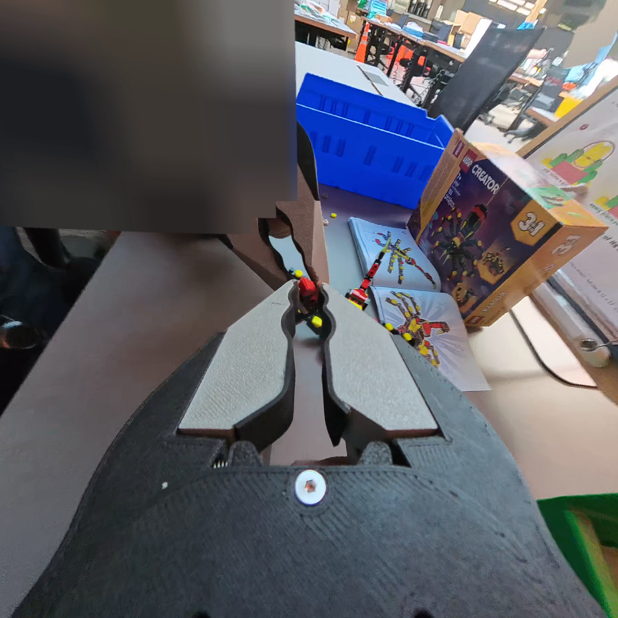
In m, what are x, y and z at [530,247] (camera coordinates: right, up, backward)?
(0.191, 0.053, -0.223)

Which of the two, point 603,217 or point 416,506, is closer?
point 416,506

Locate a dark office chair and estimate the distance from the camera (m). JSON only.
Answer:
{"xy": [481, 77], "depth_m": 1.198}

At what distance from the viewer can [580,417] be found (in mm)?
266

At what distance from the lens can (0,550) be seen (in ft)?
0.429

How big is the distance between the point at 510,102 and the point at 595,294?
6.769 m

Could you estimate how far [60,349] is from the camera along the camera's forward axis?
0.640 feet

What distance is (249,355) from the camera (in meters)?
0.086

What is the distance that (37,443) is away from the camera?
0.159 metres

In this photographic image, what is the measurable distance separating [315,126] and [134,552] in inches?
17.83

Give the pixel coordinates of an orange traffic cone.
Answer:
[362, 40]

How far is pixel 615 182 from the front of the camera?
0.854 ft

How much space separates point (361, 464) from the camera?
58 mm

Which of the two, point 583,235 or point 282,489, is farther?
point 583,235

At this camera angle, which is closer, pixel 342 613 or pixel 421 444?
pixel 342 613

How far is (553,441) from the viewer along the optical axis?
9.52 inches

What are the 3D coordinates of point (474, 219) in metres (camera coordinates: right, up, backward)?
(0.180, 0.098, -0.282)

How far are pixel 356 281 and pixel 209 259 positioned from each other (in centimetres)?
17.2

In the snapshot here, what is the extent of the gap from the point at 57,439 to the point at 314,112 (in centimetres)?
43.7

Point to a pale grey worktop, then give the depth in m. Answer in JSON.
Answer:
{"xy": [551, 418], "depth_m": 0.257}
